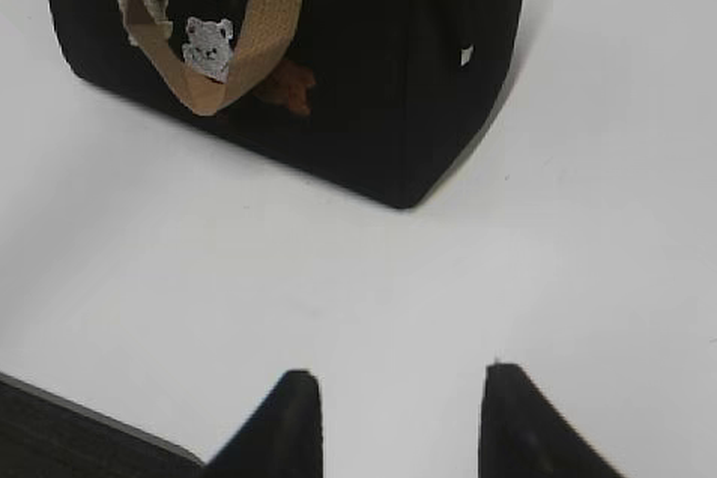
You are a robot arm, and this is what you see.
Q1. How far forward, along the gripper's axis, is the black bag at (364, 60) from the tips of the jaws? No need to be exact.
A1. 30 cm.

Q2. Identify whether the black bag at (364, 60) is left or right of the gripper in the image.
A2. Left, no doubt.

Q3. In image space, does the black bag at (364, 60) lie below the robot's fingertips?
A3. No.

